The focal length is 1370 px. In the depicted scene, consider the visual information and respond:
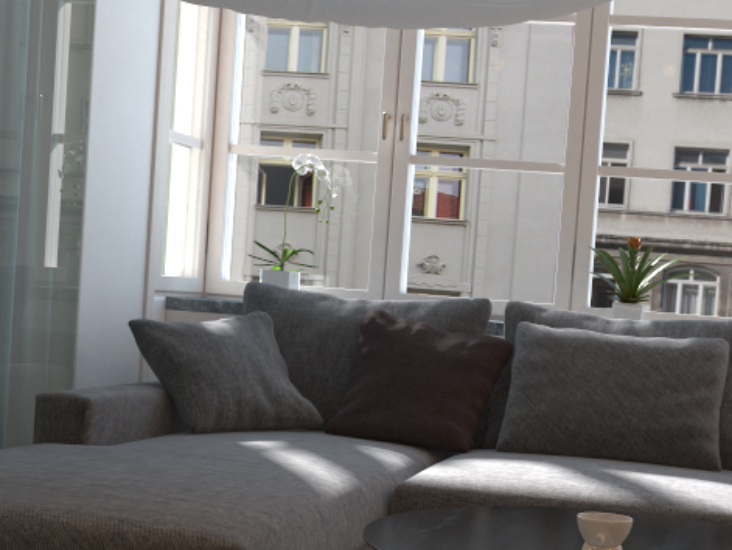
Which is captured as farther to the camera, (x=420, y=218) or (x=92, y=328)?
(x=420, y=218)

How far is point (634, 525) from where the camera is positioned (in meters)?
2.54

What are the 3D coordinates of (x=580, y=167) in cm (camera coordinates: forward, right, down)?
(488, 76, -38)

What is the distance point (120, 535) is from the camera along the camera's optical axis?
259 centimetres

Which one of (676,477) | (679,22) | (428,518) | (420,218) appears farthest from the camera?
(420,218)

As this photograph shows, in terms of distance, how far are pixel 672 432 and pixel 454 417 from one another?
64 cm

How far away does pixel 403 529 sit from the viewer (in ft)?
7.76

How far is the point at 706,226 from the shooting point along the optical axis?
5861cm

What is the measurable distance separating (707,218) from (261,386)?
56.5 meters

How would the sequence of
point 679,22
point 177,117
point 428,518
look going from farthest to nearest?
point 177,117 > point 679,22 > point 428,518

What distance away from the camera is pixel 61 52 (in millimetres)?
4160

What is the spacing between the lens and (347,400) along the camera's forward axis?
4193 mm

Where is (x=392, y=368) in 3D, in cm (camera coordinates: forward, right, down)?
(417, 8, 29)

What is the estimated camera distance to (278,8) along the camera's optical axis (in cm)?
294

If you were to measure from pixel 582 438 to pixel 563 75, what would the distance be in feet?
191

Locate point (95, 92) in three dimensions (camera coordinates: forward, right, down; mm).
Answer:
(4371, -813, -549)

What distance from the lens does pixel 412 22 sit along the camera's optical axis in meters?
2.93

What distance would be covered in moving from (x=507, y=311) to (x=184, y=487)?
1.68 meters

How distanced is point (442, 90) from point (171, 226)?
2754cm

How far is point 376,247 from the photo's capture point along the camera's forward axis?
506 centimetres

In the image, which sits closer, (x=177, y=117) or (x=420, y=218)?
(x=177, y=117)

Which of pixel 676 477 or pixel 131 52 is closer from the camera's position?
pixel 676 477

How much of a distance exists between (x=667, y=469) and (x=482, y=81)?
59397 millimetres
